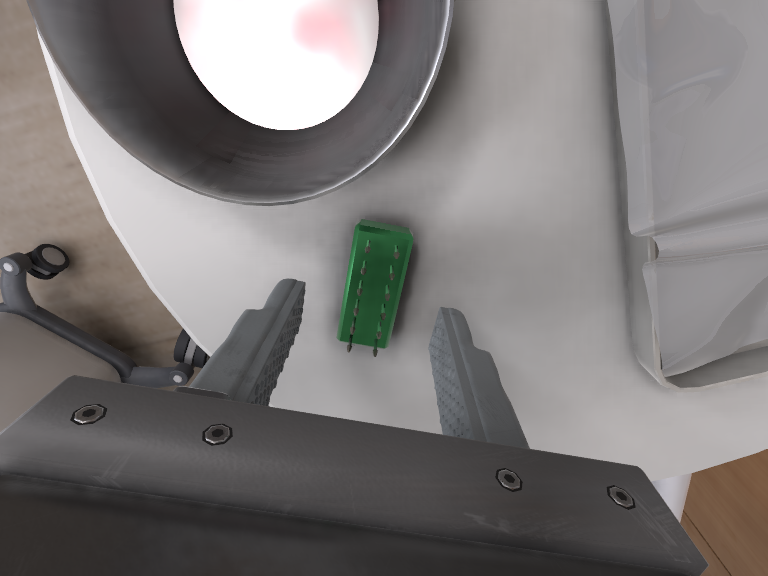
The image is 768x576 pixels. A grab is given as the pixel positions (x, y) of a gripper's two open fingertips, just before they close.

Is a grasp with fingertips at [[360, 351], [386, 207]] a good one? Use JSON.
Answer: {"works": true}

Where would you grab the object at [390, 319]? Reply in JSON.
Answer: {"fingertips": [[322, 275], [423, 294]]}

